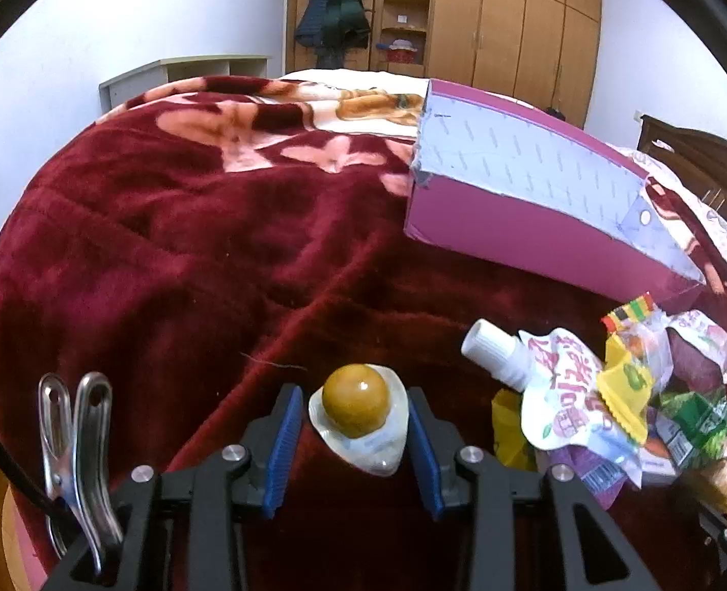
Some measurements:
1. Give the depth of the spot at pixel (219, 233) relative to the camera.
1: 0.092m
2: 0.157m
2: 0.157m
2. How far from the camera would you say the spot at pixel (602, 192) is?
1: 0.084m
2: 0.150m
3: 0.268m
4: 0.476m
3: 0.268m
3. How far from the spot at pixel (399, 324) is the spot at pixel (602, 192)?
1: 0.563m
2: 0.322m
2: 0.322m
4. Which is nearest the camera out of the spot at pixel (544, 132) and the spot at pixel (236, 331)?
1: the spot at pixel (544, 132)
2: the spot at pixel (236, 331)
2: the spot at pixel (236, 331)
5. Give the 3D distance separating the spot at pixel (236, 331) and the spot at pixel (219, 233).
1: 0.062m
2: 0.093m
3: 0.041m
1: 0.062m
6. what is distance of the spot at pixel (399, 324) to the camera
1: 0.612m
2: 0.291m
3: 0.066m
4: 0.138m
4: 0.138m
7. Straight-line distance, the spot at pixel (186, 200) to the spot at pixel (359, 287)?
1: 0.126m
2: 0.202m
3: 0.326m
1: 0.126m
8. Tell me how far into the scene the spot at pixel (359, 287) sits, measured from the camera.
1: 0.147m
2: 0.213m
1: 0.147m
